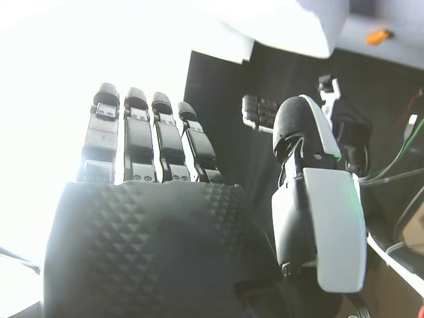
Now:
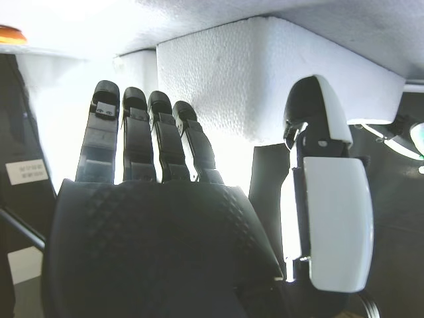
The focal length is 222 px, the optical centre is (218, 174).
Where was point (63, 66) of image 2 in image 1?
out of view
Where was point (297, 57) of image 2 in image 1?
out of view
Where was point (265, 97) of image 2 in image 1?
out of view
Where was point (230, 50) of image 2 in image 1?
out of view
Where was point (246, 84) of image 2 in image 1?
out of view
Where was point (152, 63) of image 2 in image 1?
out of view
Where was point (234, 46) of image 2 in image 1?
out of view
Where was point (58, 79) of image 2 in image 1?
out of view
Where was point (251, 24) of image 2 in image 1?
out of view
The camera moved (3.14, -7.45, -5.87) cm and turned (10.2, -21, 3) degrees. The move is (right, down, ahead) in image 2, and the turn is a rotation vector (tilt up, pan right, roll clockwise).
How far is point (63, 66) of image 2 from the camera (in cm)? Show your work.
In image 1: out of view, so can't triangulate
Depth ~ 38.1 cm
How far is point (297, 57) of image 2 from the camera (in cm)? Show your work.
In image 1: out of view, so can't triangulate
Depth ~ 16.4 cm
